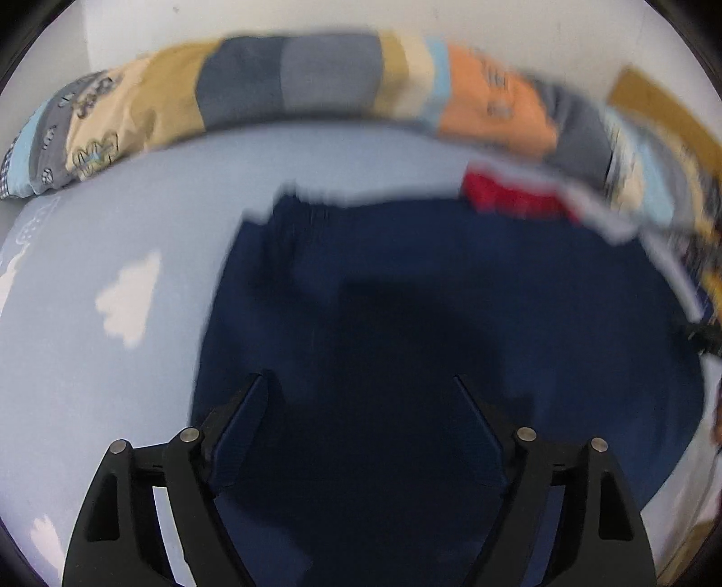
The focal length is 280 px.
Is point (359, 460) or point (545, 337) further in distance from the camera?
point (545, 337)

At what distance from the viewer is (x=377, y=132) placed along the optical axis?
314 millimetres

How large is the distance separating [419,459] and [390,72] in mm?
368

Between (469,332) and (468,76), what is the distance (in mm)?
336

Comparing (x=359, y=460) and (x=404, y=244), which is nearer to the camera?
(x=359, y=460)

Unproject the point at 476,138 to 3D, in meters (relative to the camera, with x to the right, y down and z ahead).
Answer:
(0.160, -0.220, 0.305)

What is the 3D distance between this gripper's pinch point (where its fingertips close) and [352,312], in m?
0.045

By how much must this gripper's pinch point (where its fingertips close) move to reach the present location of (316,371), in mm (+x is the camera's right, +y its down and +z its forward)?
(-23, 3, 16)

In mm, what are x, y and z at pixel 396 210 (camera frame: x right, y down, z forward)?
(30, -72, 211)

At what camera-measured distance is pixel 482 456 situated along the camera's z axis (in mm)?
72

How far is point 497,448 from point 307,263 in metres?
0.154

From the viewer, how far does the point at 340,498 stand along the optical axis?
113mm

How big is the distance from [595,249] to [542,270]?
0.110 metres

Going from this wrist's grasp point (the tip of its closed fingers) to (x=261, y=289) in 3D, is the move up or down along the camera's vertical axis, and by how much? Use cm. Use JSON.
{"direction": "up", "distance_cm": 4.2}

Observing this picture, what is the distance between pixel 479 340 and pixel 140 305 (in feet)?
0.823

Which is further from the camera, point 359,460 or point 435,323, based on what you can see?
point 435,323

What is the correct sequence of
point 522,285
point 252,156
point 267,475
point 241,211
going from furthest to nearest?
point 252,156 > point 241,211 > point 522,285 > point 267,475

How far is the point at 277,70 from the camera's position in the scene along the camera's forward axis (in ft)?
0.745

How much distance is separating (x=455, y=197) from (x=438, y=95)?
16.1 centimetres

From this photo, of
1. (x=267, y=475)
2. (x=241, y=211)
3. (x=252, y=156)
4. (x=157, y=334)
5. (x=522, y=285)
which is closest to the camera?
(x=267, y=475)

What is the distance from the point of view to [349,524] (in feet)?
0.349

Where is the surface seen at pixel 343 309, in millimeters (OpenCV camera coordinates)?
(-9, 5, 167)

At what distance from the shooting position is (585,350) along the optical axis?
0.532ft

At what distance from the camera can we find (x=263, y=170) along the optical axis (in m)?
0.257

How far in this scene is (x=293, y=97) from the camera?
25.8cm

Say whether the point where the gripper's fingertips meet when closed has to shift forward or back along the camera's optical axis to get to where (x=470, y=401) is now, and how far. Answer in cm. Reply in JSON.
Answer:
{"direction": "back", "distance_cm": 4.1}

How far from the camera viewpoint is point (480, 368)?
0.156 meters
